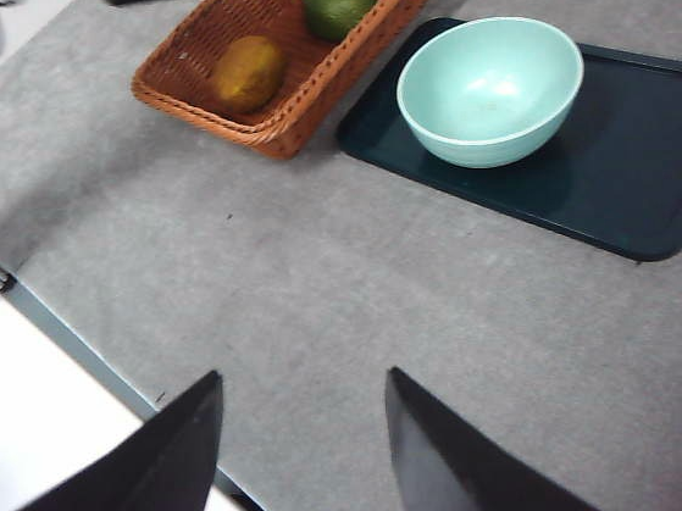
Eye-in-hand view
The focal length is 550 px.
[INFO] the white block seen at 11,428 approach depth from fingertips (mm): 245
[INFO] end effector to the golden fruit seen at 245,71 axial (mm): 403
[INFO] wrist-cam TCP alignment to the white block seen at 11,428 (mm; positive means right and up): (-224, -207)
[INFO] sideways offset of the golden fruit seen at 245,71 from fingertips (mm; use signs: + is right): -49
[INFO] tool-frame up/down offset to the golden fruit seen at 245,71 (mm; count up as positive): 48
